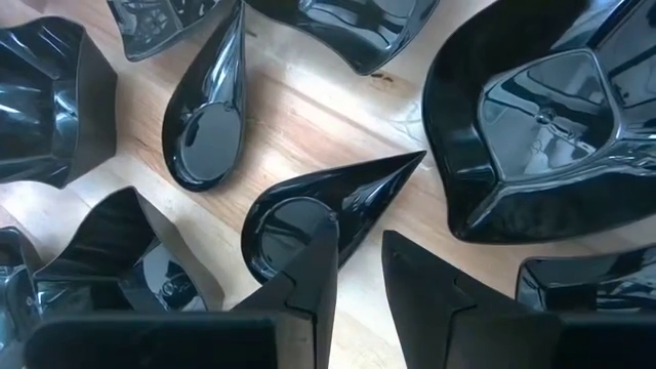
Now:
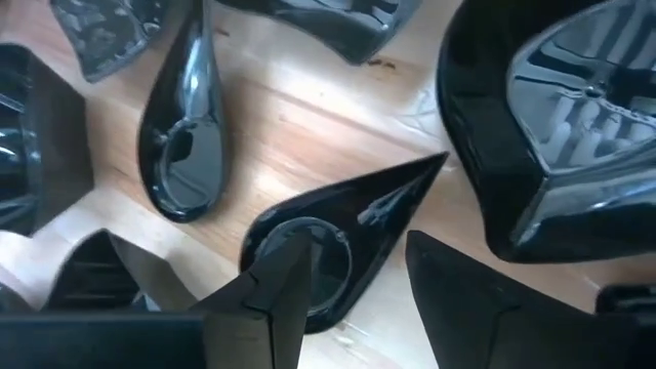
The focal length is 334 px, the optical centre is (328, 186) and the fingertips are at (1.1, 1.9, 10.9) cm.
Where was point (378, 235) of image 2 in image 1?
[362, 216]
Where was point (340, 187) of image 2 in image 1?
[334, 173]
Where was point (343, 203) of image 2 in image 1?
[336, 187]
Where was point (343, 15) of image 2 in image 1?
[355, 33]
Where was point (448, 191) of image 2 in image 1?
[422, 184]
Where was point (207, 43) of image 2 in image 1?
[239, 41]
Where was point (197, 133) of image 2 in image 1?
[218, 116]
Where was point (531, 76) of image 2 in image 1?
[499, 99]
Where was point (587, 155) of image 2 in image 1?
[534, 167]
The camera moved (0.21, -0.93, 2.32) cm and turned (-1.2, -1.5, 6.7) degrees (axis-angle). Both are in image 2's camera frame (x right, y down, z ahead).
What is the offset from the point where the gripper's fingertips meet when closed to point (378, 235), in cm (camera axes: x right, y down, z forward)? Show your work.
In image 1: (362, 216)
Lens distortion: small
Corrected for the turn = (362, 216) rotated by (1.2, 1.5, -6.7) degrees = (374, 204)
Disparity in y = 204 - 235 = -31 px
Pixels from centre = 204 - 186 = 18 px
Depth = (focal length * move down - pixels from centre * move ahead) / disparity = (334 * (-0.93) - 18 * 2.32) / (-31) = (-310.62 - 41.76) / (-31) = -352.38 / (-31) = 11.4 cm
Right of the camera = (x - centre x) * depth / focal length = (378 - 328) * 11.4 / 334 = 1.7 cm
Down from the camera = (y - centre y) * depth / focal length = (235 - 186) * 11.4 / 334 = 1.7 cm
From the fingertips = (right, down, depth) - fingertips = (1.7, 1.7, 11.4) - (1.1, 1.9, 10.9) = (0.6, -0.2, 0.5) cm
Would closing now pinch that exact spot? maybe
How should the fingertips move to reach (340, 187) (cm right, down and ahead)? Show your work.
In image 1: (334, 173)
Lens distortion: small
Corrected for the turn = (334, 173) rotated by (1.2, 1.5, -6.7) degrees = (341, 165)
Disparity in y = 165 - 187 = -22 px
Pixels from centre = 165 - 186 = -21 px
Depth = (focal length * move down - pixels from centre * move ahead) / disparity = (334 * (-0.93) - (-21) * 2.32) / (-22) = (-310.62 - (-48.72)) / (-22) = -261.9 / (-22) = 11.9 cm
Right of the camera = (x - centre x) * depth / focal length = (340 - 328) * 11.9 / 334 = 0.4 cm
Down from the camera = (y - centre y) * depth / focal length = (187 - 186) * 11.9 / 334 = 0.0 cm
From the fingertips = (right, down, depth) - fingertips = (0.4, 0.0, 11.9) - (1.1, 1.9, 10.9) = (-0.7, -1.9, 1.0) cm
Would closing now pinch that exact spot? no
